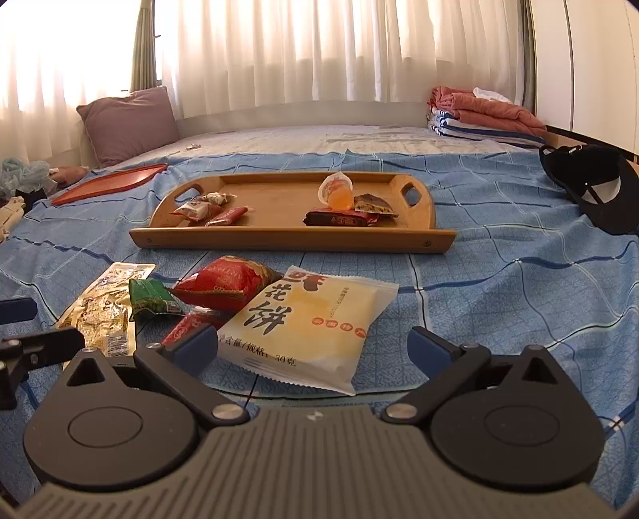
(1) How far into the scene is point (557, 221), counting from the camera?
[A] 348mm
[B] 708mm
[C] 496mm
[D] 1010mm
Solution: A
(2) What depth does the camera see point (337, 395) at?
[A] 74mm
[B] 155mm
Solution: B
(3) Need depth of point (483, 308) from the camera.
[A] 429mm
[B] 907mm
[C] 203mm
Solution: C
(4) Depth to point (346, 15), please.
[A] 1224mm
[B] 4114mm
[C] 7543mm
[D] 2244mm
Solution: A
(5) What distance separates point (337, 395) from point (322, 121)?
[A] 1088mm
[B] 1650mm
Solution: B
